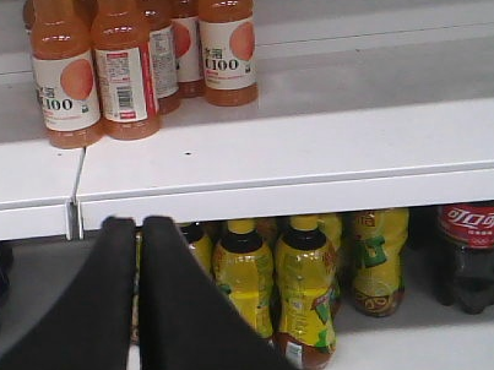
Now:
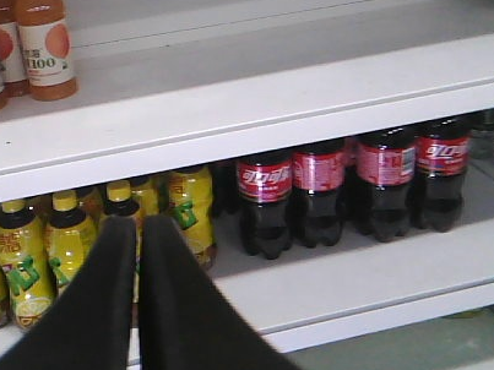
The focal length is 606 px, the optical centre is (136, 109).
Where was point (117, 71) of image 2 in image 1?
[302, 77]
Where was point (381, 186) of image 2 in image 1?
out of view
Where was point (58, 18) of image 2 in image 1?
[246, 16]
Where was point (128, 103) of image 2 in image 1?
[321, 118]
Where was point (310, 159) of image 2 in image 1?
out of view
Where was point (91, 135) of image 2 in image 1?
[282, 154]
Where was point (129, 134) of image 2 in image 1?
[329, 157]
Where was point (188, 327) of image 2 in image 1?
on the gripper
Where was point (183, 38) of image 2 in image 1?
[378, 43]
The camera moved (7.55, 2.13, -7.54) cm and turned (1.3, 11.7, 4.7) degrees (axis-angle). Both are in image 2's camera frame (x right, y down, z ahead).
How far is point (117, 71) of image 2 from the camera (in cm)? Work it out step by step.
In image 1: (302, 77)
Lens distortion: small
With the camera's turn undone = (302, 77) rotated by (-1.3, -11.7, -4.7) degrees = (172, 84)
Shift in x = 172 − 117 = 55 px
Pixels from centre = 172 − 136 = 36 px
Depth = (focal length × move right − pixels from centre × move ahead) ÷ shift = (606 × 7.55 − 36 × (-7.54)) ÷ 55 = (4575.3 − (-271.44)) ÷ 55 = 4846.74 ÷ 55 = 88.1 cm
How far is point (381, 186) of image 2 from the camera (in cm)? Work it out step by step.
In image 1: out of view, so can't triangulate
Depth by eye ≈ 88.2 cm
